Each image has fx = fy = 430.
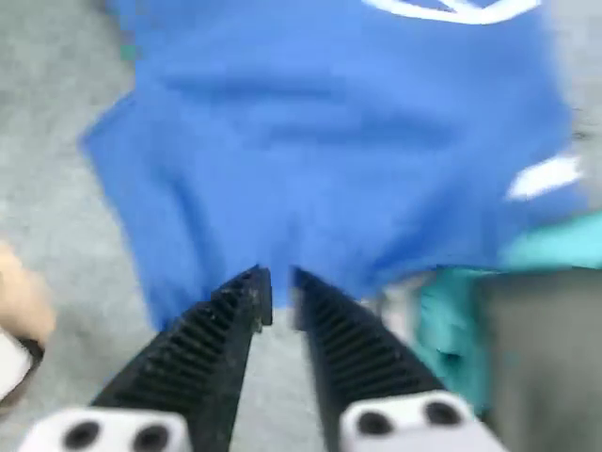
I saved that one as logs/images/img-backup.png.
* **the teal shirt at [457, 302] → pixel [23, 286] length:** 20cm.
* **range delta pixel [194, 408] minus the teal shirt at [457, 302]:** -10cm.
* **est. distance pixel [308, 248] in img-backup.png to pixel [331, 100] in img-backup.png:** 7cm.
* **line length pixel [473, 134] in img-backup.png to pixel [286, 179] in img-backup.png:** 9cm.
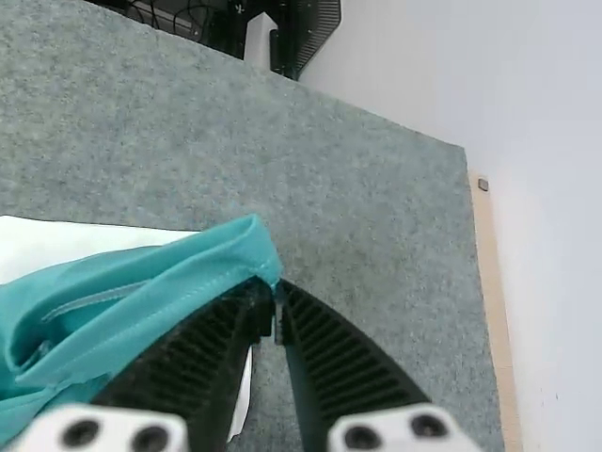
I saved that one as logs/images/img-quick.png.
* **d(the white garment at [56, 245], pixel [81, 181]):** 5cm.
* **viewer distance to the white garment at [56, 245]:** 27cm.
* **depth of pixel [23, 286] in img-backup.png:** 21cm.
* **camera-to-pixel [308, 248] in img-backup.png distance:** 21cm.
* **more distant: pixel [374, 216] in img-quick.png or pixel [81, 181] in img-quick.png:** Pixel [374, 216] in img-quick.png.
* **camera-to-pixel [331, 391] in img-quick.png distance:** 9cm.
